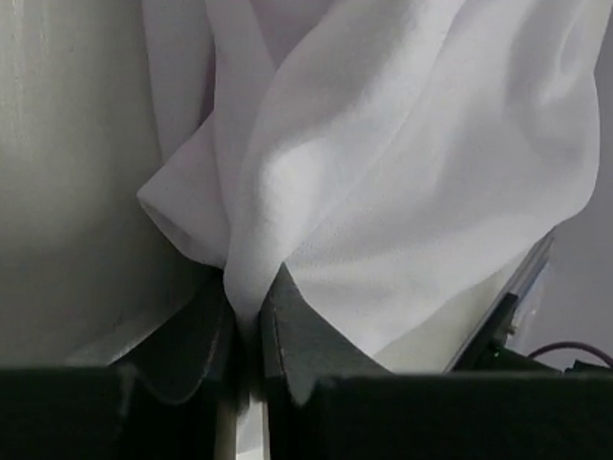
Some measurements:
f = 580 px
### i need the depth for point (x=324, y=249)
6.6in

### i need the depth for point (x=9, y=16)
3.1in

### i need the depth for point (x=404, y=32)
4.7in

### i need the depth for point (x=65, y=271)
4.0in

